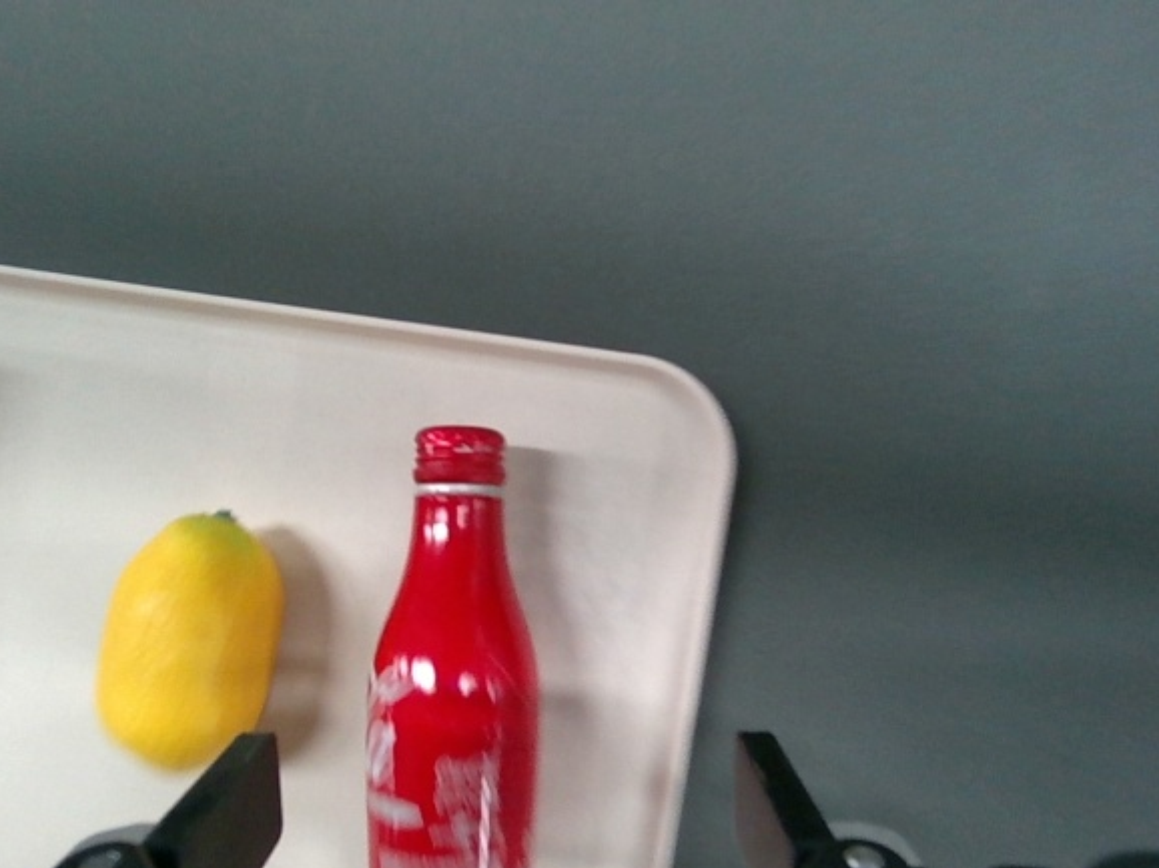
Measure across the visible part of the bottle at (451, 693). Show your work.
Actual size ~ 5.0 cm
Edge pixels: (369, 693), (536, 693)
Size in the image = 536 - 369 = 167 px
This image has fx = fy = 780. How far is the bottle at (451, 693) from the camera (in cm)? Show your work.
Distance from the camera = focal length * actual size / size in the image = 780 * 5.0 / 167 = 23.4 cm
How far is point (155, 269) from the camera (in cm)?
30.3
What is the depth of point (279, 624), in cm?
26.2
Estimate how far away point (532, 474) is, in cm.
28.0
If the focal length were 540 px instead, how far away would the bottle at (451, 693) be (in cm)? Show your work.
Distance from the camera = focal length * actual size / size in the image = 540 * 5.0 / 167 = 16.2 cm
